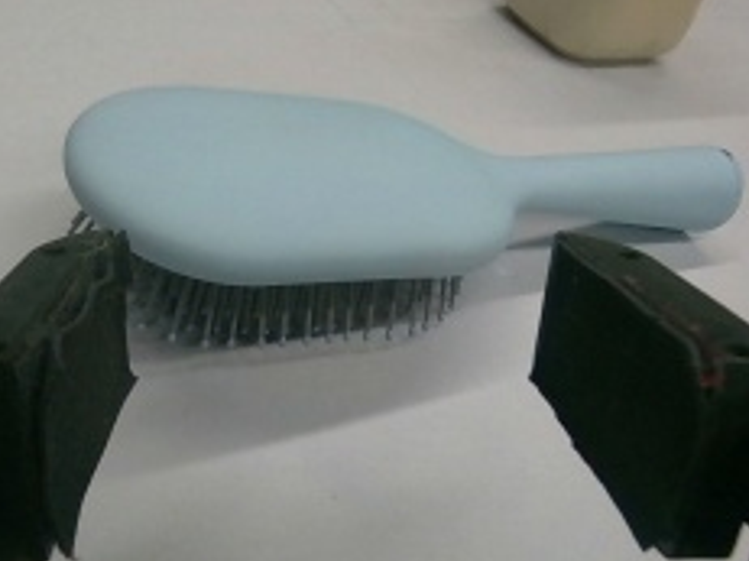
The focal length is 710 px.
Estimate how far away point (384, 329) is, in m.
0.197
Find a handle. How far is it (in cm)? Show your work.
Position in the image: (659, 189)
Endpoints: (617, 154), (617, 222)
Span in pixels = 222 - 154 = 68 px
Real span ≈ 2.2 cm
Distance from the camera = focal length * real span / span in pixels = 710 * 2.2 / 68 = 23.0 cm
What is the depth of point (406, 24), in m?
0.350
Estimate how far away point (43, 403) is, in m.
0.077
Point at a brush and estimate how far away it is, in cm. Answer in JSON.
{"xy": [309, 215], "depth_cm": 16.1}
